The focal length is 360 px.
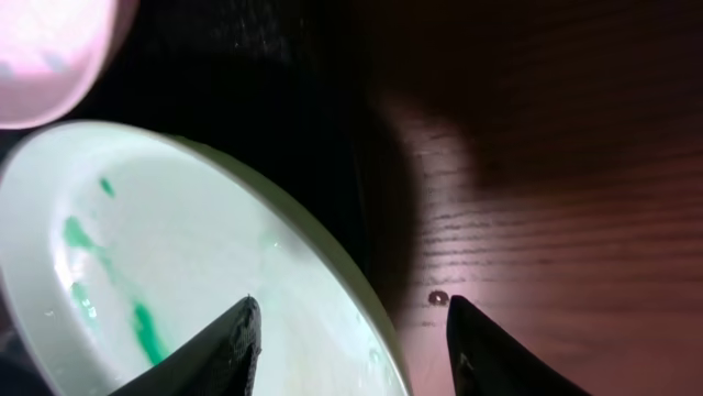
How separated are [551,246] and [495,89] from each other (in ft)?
0.178

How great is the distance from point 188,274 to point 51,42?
9.6 centimetres

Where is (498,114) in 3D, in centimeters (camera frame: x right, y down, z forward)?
(4.3, -2.3, 10.1)

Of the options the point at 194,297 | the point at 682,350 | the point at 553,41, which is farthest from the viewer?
the point at 194,297

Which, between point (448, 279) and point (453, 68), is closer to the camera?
point (453, 68)

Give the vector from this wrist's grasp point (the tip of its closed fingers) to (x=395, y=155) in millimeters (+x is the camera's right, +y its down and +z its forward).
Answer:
(15, -48, 18)

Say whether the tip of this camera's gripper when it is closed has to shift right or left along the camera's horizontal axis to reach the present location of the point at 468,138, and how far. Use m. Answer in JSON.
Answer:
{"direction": "right", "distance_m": 0.036}

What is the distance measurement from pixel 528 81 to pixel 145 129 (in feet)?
0.414

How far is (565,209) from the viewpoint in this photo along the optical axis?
0.108 metres

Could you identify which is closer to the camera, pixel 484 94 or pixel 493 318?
pixel 484 94

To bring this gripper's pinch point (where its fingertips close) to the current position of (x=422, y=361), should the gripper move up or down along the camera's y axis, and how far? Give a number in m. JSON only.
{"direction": "down", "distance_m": 0.033}

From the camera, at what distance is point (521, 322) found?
12.8 centimetres

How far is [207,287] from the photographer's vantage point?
0.150m

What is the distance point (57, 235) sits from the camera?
161 mm

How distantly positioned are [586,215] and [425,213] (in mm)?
48

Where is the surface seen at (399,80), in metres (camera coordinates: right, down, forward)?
(0.015, -0.033, 0.103)

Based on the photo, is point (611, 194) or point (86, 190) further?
point (86, 190)

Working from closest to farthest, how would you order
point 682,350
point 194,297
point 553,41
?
point 553,41, point 682,350, point 194,297

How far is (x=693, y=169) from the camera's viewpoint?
3.77 inches

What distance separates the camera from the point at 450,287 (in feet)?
0.423

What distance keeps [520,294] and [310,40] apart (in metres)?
0.108

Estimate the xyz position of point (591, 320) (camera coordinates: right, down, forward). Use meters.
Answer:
(0.084, 0.043, 0.122)

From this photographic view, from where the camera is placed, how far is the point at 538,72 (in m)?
0.094

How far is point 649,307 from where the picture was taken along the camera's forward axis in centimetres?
11.5

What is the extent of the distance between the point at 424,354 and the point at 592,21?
0.126 m

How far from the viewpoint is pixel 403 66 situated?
3.98 inches

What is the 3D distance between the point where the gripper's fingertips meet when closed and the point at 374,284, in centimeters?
4.2
